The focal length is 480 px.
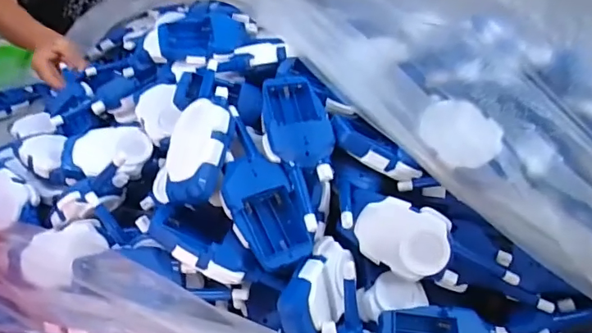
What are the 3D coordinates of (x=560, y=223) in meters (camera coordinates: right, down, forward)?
(0.225, 0.049, 0.419)

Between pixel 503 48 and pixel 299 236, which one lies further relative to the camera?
pixel 503 48

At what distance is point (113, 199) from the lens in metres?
0.527

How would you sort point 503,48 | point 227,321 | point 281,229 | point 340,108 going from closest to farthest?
point 227,321
point 281,229
point 340,108
point 503,48

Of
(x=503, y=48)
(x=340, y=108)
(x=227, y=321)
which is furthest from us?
(x=503, y=48)

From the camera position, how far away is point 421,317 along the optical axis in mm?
455

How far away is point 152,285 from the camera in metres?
0.433

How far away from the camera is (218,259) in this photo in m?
0.424

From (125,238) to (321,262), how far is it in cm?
20.8

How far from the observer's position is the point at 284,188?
456mm

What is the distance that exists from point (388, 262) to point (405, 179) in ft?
0.289

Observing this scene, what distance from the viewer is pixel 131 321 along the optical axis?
43.0 cm

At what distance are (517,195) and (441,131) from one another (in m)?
0.091

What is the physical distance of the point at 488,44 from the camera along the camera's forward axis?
1.942 ft

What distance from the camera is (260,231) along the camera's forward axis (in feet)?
1.452

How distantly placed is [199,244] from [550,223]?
12.01 inches

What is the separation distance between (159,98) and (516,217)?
389 mm

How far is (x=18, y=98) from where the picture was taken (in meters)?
0.876

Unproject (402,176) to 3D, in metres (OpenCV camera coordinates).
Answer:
(0.107, 0.011, 0.491)

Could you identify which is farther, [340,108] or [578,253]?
[340,108]

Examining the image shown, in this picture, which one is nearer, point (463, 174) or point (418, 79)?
point (463, 174)

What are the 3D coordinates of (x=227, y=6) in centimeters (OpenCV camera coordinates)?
(-9.2, -21.2, 65.0)

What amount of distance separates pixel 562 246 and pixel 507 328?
10.7 cm
